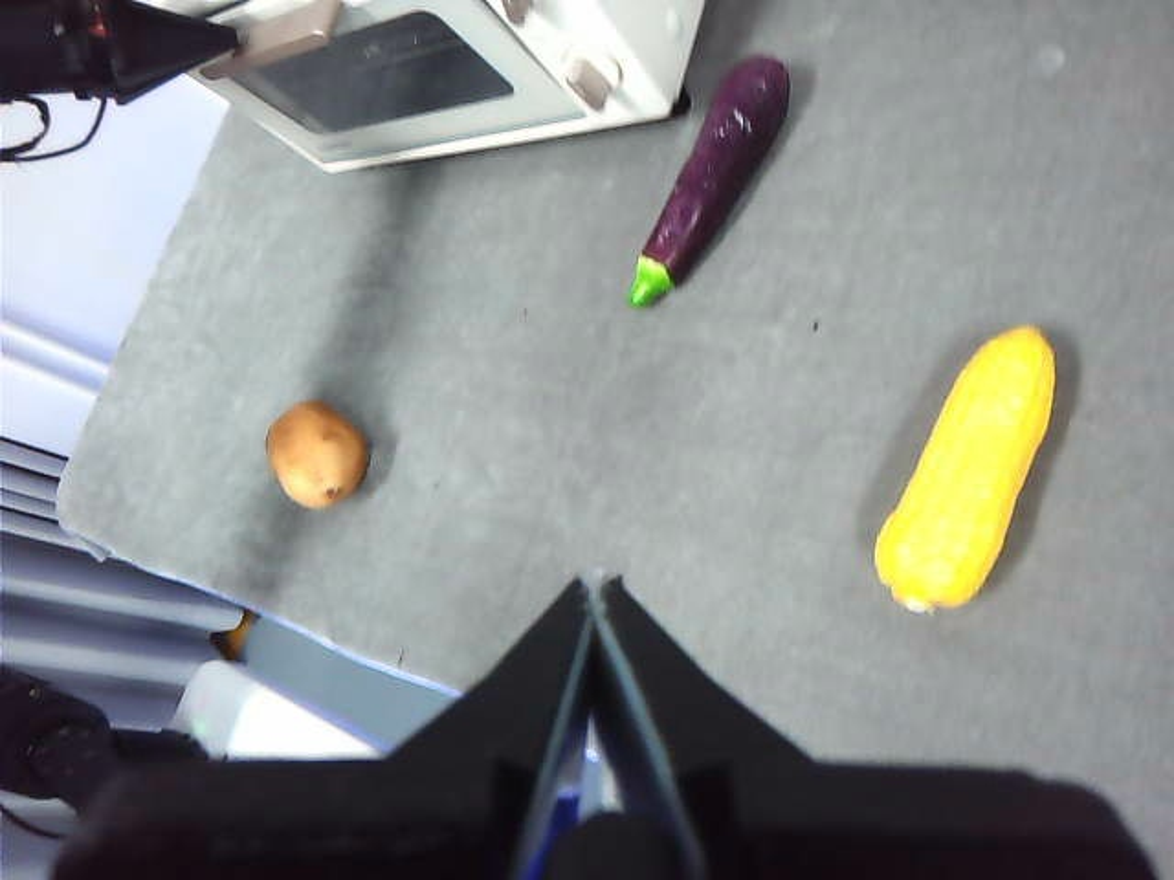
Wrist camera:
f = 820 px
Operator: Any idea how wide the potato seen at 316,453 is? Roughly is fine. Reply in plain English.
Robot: Measured across, the potato seen at 316,453 comes to 8 centimeters.
